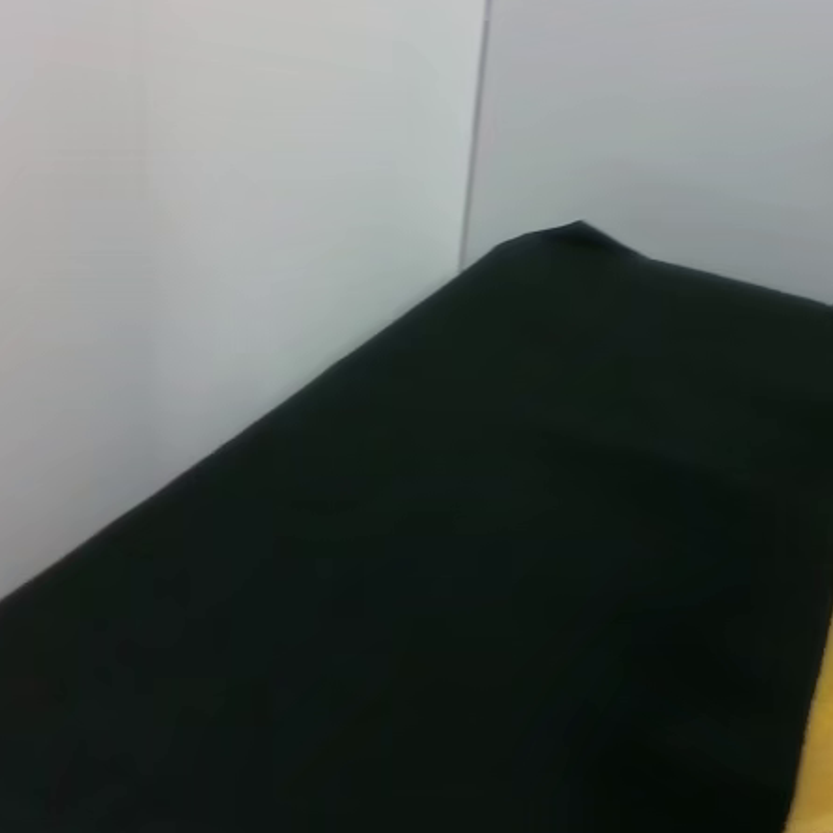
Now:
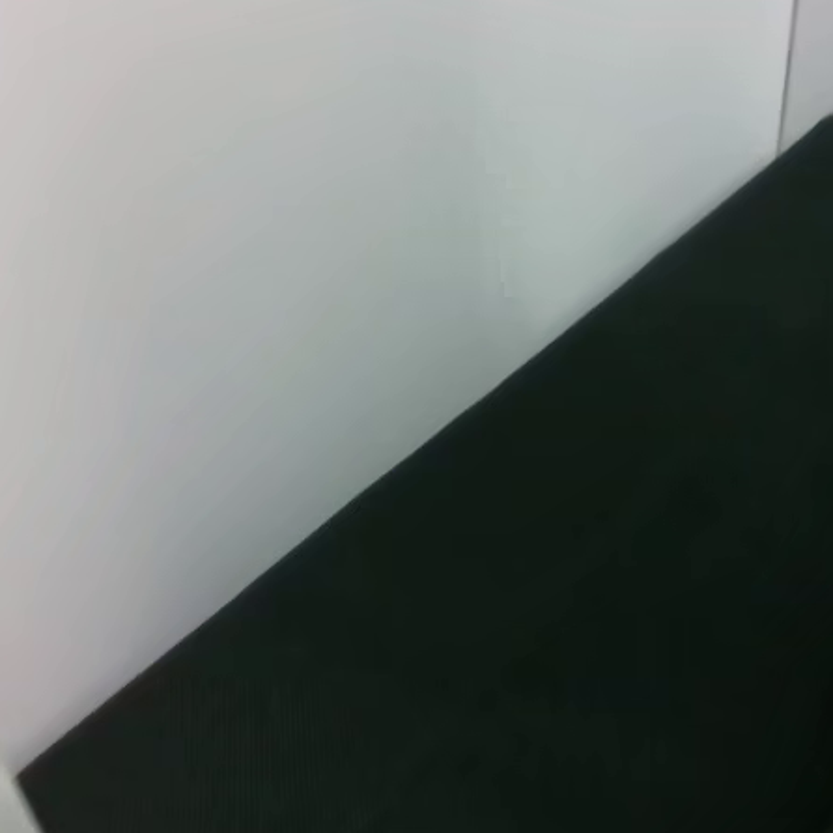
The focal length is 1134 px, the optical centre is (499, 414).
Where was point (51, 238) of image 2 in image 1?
out of view
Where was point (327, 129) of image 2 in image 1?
out of view
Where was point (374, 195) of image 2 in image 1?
[35, 286]
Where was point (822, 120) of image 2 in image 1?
[497, 246]
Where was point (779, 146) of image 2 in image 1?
[461, 263]
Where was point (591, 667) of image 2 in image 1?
[230, 771]
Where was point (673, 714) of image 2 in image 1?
[307, 814]
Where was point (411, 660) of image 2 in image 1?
[39, 770]
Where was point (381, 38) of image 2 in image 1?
[50, 134]
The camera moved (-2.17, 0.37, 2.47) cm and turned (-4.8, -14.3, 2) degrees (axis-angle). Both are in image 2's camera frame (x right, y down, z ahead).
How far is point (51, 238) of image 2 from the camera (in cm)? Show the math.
In image 1: out of view, so can't triangulate
Depth by eye: about 42.2 cm
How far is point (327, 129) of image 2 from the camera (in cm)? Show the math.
In image 1: out of view, so can't triangulate
Depth by eye: about 51.3 cm
